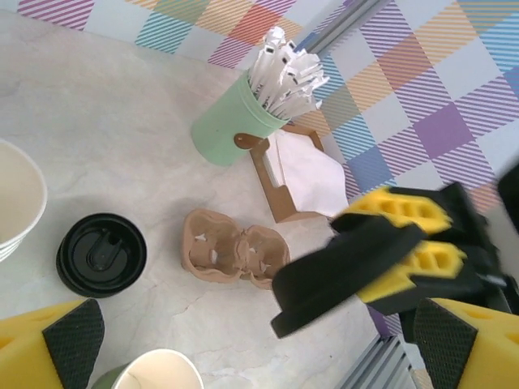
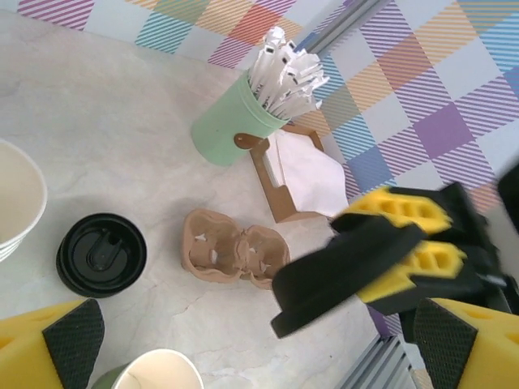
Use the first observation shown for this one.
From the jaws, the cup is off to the left as seen in the photo.
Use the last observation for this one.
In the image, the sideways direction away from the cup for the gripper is right.
